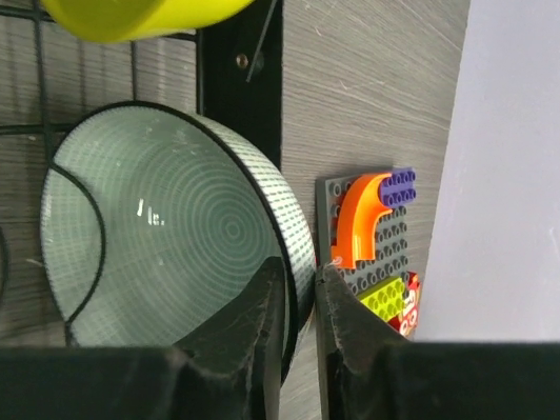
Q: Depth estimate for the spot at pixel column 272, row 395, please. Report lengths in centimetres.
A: That's 9.8 cm.
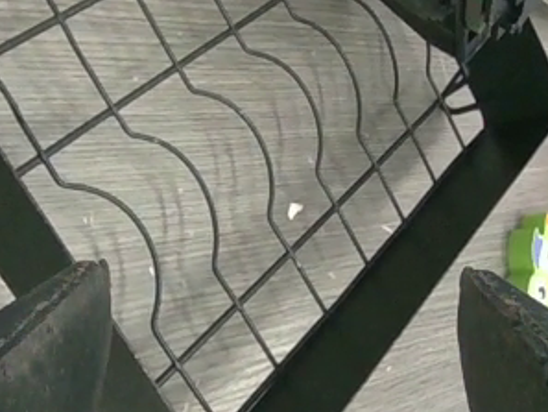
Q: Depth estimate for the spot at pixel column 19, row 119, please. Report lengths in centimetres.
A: That's 27.1 cm.
